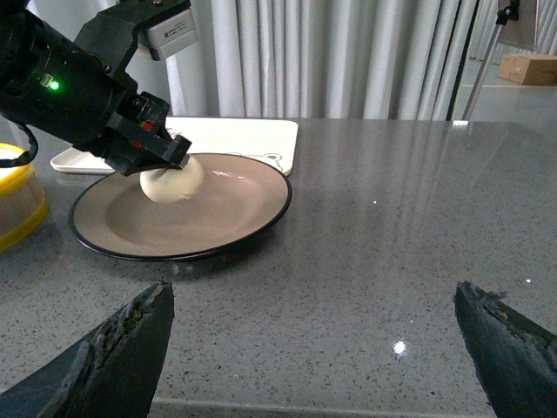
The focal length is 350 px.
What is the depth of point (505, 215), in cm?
42.0
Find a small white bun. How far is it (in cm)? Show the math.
Location: (165, 186)
Edges: (143, 192), (202, 173)
Size in pixels = sqrt((202 - 143)^2 + (192 - 173)^2) = 62 px
Actual size: about 6.3 cm
Depth = focal length * actual size / size in pixels = 350 * 6.3 / 62 = 35.6 cm
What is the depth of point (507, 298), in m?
0.30
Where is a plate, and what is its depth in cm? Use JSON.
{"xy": [244, 195], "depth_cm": 41.1}
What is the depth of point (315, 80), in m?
0.75
